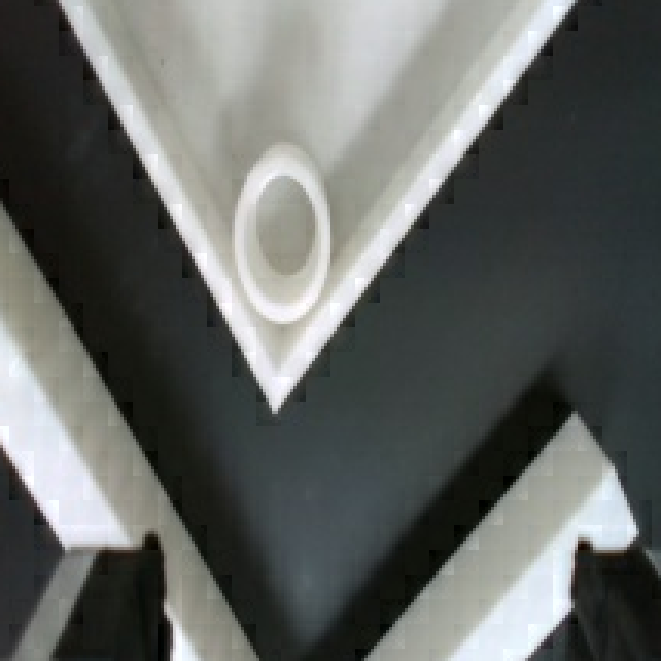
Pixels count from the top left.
### In the actual world, the surface at (88,162) is how far from the surface at (545,449) (m)? Reply in plain English.
In the real scene, the surface at (88,162) and the surface at (545,449) are separated by 0.19 m, point to point.

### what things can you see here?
white ring, white v-shaped tray corner, white bars, dark surface, gripper tips

### need distance the round socket @ (282,230) to the surface at (412,403)
Answer in m. Reply in plain English.
The round socket @ (282,230) and the surface at (412,403) sit about 0.07 m from each other.

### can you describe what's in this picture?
a white ring sits in the pointed corner of a white walled piece on a dark surface, with white bars below it and dark gripper tips at the bottom edges.

### Can you tell how far the round socket @ (282,230) is from the camera (m)? Reply in plain English.
The distance from the camera to the round socket @ (282,230) is 0.19 m.

